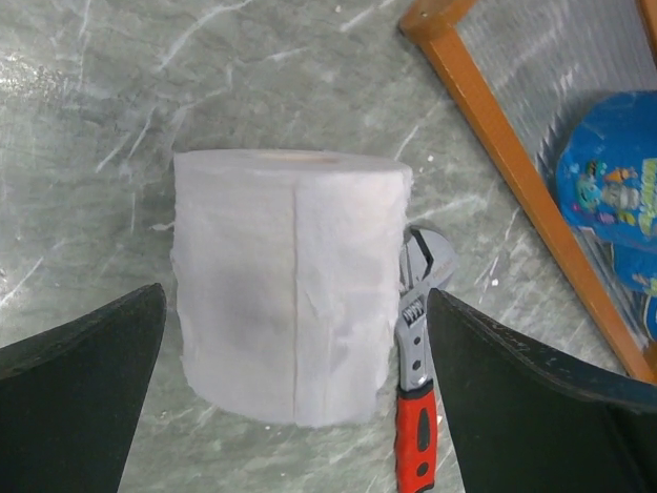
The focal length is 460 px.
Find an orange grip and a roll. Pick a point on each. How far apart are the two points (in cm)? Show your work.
Orange grip: at (417, 411), depth ≈ 34.2 cm
Roll: at (290, 219), depth ≈ 16.0 cm
Difference in the image plane ≈ 16.1 cm
Depth difference = 34.2 - 16.0 = 18.2 cm
Total distance = sqrt(difference in the image plane^2 + depth difference^2) = sqrt(16.1^2 + 18.2^2) = 24.3 cm
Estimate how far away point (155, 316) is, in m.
0.140
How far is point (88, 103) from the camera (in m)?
0.207
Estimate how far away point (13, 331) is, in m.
0.218
